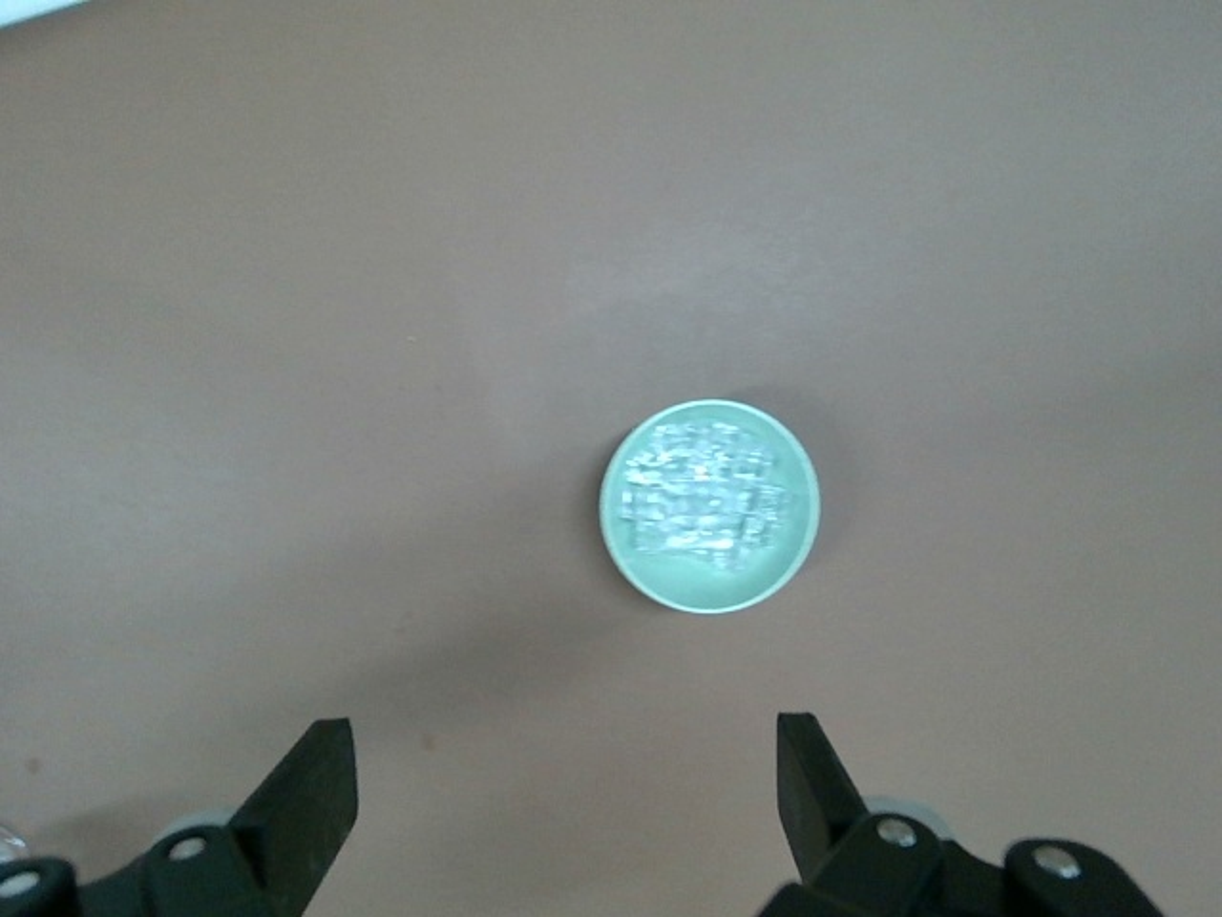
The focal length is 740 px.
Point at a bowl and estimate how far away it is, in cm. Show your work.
Position in the image: (711, 572)
Edges: (600, 506), (820, 506)
Apparent size = 820 − 600 = 220 px
True size ≈ 13.9 cm
Distance = focal length × true size ÷ apparent size = 740 × 13.9 ÷ 220 = 46.8 cm
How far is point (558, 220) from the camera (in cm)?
49.3
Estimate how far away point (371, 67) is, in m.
0.481
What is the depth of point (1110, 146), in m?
0.494
